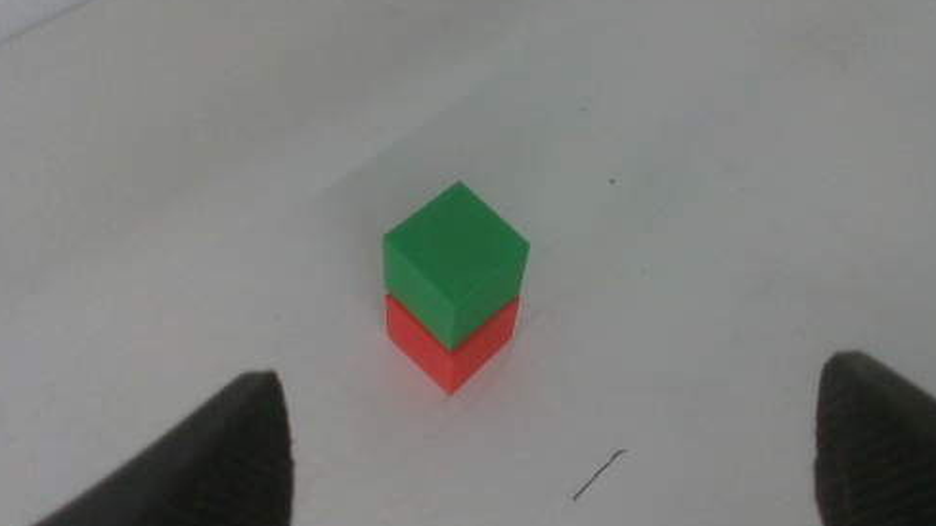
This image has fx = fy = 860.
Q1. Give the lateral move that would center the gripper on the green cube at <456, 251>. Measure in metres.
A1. Approximately 0.038 metres left.

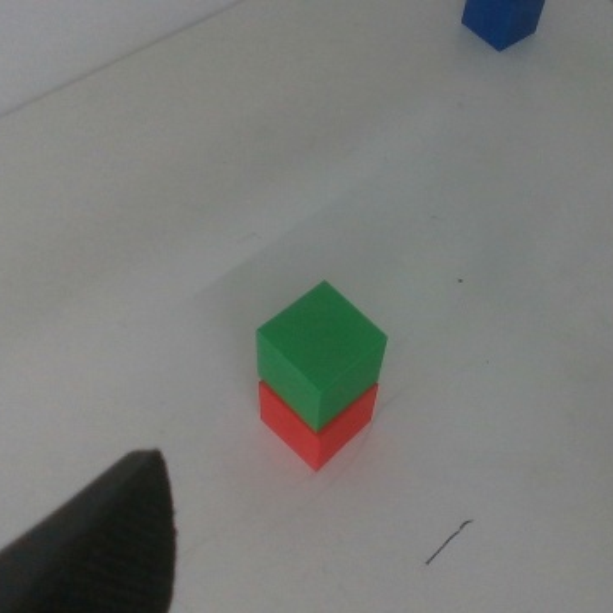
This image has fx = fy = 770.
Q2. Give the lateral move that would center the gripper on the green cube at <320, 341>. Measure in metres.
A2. Approximately 0.038 metres left.

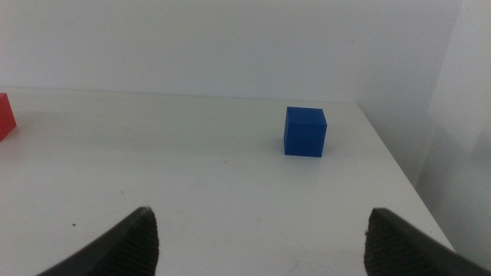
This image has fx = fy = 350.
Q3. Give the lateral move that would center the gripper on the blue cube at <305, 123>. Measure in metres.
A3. Approximately 0.071 metres right.

